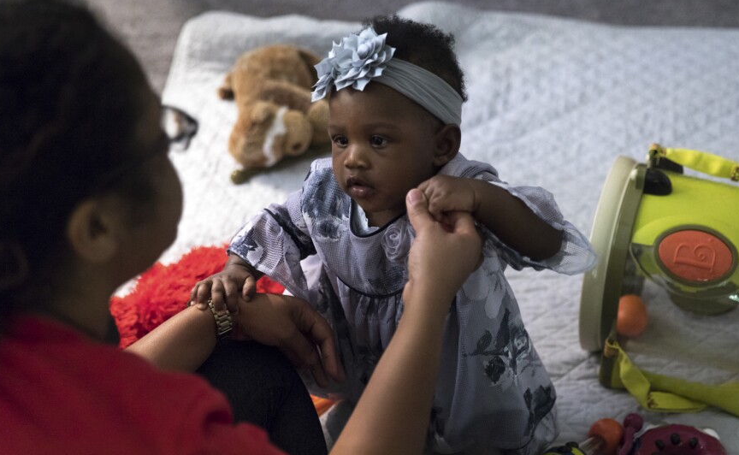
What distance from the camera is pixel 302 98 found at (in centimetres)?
169

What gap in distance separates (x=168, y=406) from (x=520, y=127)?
132cm

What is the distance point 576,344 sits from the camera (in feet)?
4.12

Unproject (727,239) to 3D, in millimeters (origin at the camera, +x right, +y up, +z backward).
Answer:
(474, -15, -1022)

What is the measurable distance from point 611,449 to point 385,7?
1768mm

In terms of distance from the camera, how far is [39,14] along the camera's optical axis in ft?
1.71

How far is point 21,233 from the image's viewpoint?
521mm

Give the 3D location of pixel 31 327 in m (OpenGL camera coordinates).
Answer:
(-0.24, -0.07, -0.54)

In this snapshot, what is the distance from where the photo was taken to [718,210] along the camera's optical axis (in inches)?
41.4

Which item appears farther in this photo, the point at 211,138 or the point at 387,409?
the point at 211,138

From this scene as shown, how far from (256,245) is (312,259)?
0.29 feet

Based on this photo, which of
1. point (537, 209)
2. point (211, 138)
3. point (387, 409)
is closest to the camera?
point (387, 409)

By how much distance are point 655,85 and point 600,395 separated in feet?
2.92

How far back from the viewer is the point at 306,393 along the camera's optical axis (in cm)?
97

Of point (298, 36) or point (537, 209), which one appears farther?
point (298, 36)

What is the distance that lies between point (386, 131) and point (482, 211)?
14 centimetres

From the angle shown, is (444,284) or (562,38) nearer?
(444,284)

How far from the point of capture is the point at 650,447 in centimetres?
102

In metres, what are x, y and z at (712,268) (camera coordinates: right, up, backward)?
(0.45, -0.05, -1.02)

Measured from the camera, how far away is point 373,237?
903 mm

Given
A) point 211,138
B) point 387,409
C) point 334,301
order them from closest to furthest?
point 387,409, point 334,301, point 211,138

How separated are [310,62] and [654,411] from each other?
3.60 ft

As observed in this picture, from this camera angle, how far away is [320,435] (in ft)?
3.05
